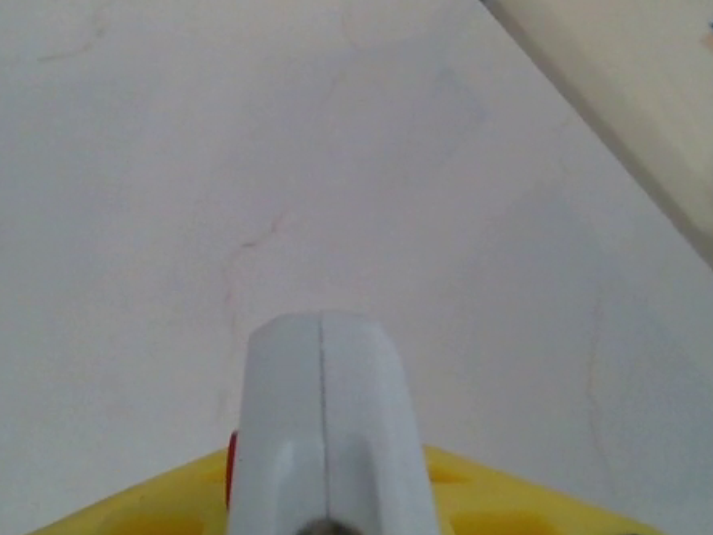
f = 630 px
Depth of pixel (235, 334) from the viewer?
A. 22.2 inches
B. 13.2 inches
B. 13.2 inches
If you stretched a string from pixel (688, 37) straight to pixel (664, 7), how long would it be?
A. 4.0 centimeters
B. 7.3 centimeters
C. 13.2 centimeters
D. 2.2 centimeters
A. 4.0 centimeters
